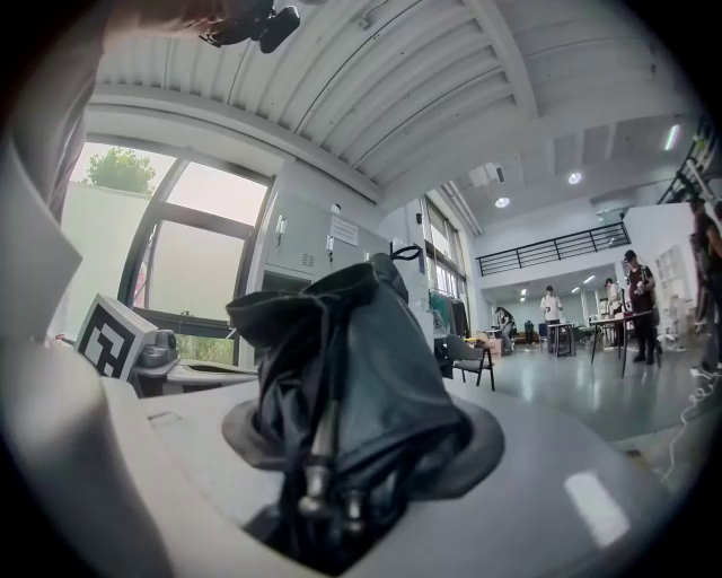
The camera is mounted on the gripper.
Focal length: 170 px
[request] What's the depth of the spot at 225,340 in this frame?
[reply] Approx. 1.04 m.
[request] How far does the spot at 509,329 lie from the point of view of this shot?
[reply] Approx. 4.25 m.
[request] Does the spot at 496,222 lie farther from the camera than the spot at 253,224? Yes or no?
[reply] Yes.
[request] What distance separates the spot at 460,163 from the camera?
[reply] Approx. 1.33 m.
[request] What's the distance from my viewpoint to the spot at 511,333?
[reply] Approx. 4.21 m.
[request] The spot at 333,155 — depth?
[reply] Approx. 1.58 m.
